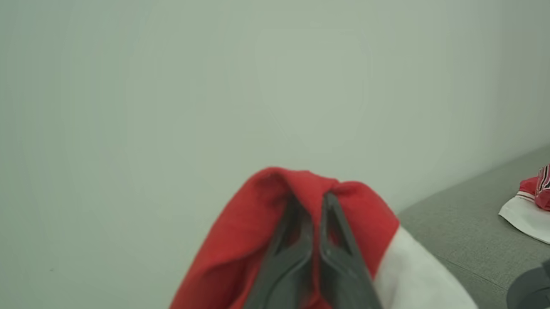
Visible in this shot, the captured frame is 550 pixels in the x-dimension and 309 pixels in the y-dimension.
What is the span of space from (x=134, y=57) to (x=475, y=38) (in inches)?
27.05

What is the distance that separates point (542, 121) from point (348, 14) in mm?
762

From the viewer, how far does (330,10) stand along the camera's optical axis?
58.1 cm

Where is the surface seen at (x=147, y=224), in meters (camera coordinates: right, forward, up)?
(-0.187, 0.520, -0.104)

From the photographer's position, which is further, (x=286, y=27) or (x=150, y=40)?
(x=286, y=27)

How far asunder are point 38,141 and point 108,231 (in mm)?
145

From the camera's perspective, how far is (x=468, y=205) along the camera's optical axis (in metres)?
0.61

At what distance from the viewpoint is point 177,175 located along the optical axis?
52.7 cm

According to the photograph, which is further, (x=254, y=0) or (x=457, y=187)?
(x=457, y=187)

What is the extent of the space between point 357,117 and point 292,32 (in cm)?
19.5

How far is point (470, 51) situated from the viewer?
0.74m

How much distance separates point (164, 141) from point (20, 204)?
0.19 m

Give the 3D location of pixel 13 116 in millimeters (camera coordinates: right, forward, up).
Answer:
(-307, 434, 45)

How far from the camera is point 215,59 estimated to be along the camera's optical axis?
0.52 m

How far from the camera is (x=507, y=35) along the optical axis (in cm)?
78.1

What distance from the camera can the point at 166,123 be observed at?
0.51 metres

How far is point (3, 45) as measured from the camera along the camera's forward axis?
419 millimetres

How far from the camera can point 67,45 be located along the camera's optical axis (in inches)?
17.50

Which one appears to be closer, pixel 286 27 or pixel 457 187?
pixel 286 27

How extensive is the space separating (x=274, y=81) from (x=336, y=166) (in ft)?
0.66

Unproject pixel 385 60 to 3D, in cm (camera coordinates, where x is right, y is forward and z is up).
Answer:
(20.8, 64.7, 17.6)
